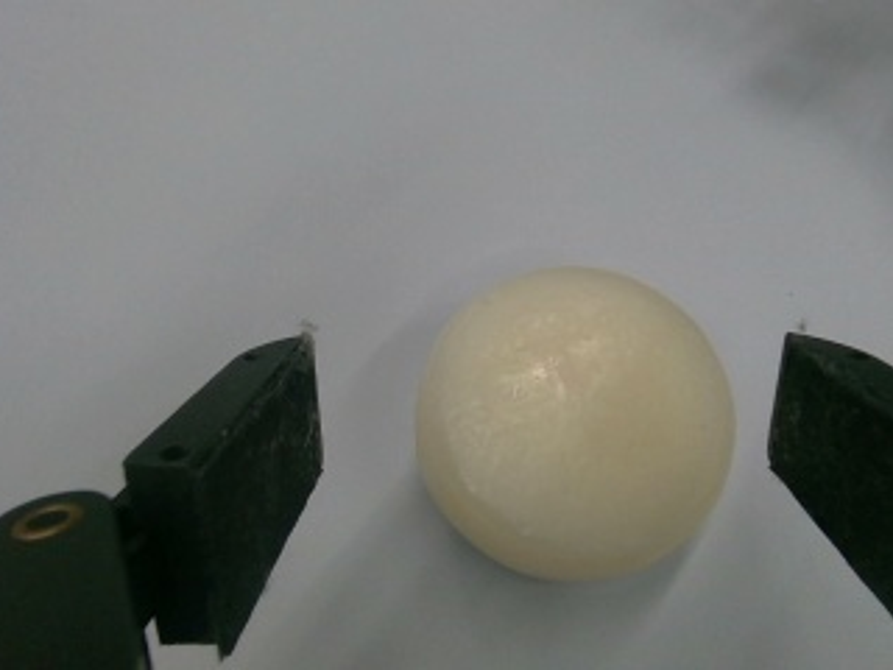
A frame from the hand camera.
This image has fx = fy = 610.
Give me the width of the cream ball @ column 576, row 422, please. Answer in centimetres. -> 6.5 cm, roughly.
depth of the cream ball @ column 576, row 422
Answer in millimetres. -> I'd say 118 mm.
